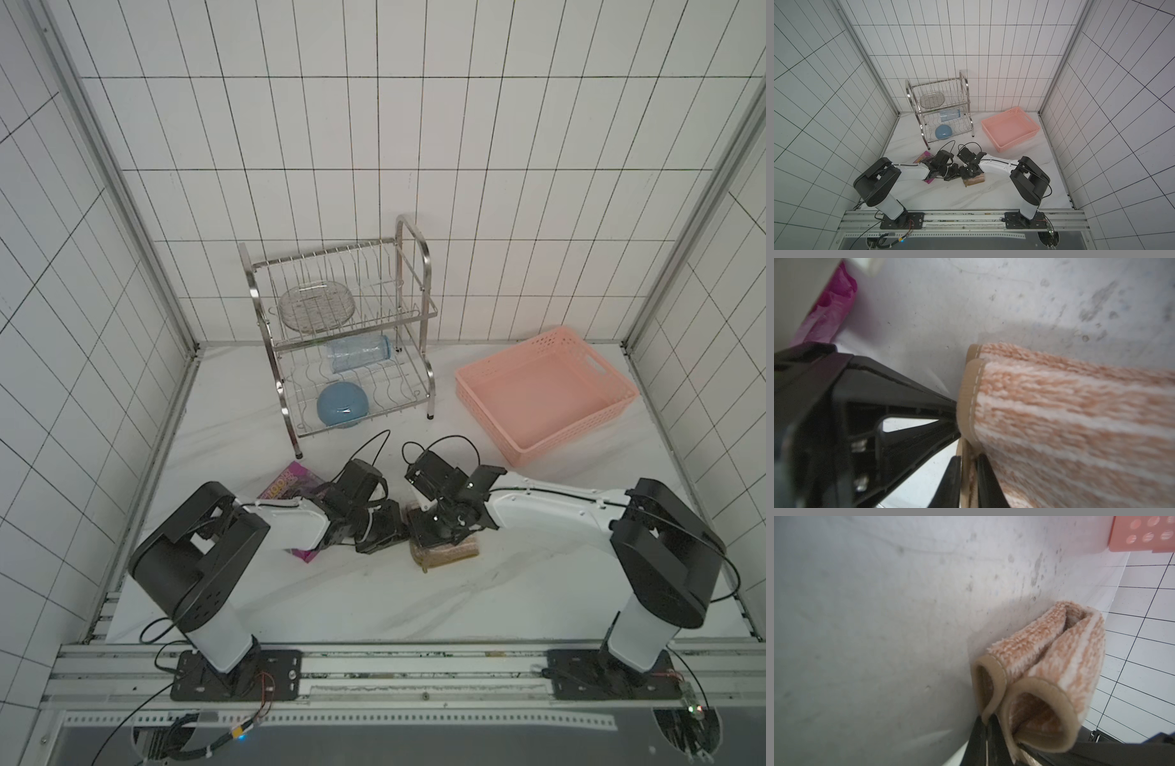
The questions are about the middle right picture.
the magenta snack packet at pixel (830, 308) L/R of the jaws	Left.
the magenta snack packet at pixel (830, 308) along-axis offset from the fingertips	49 millimeters.
